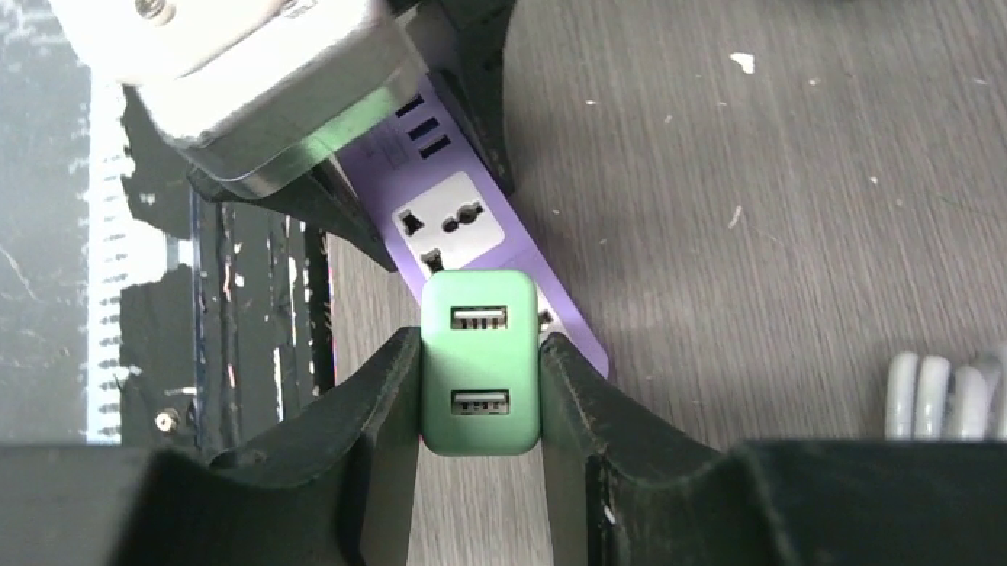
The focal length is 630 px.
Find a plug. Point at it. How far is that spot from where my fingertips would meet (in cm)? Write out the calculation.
Where the fingertips would meet: at (478, 345), depth ≈ 14.9 cm
Plug: at (479, 304), depth ≈ 13.5 cm
Ahead = object depth - fingertip depth = 13.5 - 14.9 = -1.4 cm
Right of the fingertips ≈ 0.0 cm
Down from the fingertips ≈ -1.1 cm
Total distance = √(ahead² + right² + down²) = √((-1.4)² + 0.0² + (-1.1)²) = 1.8 cm
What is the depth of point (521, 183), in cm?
26.9
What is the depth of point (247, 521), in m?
0.047
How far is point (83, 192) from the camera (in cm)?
33.1
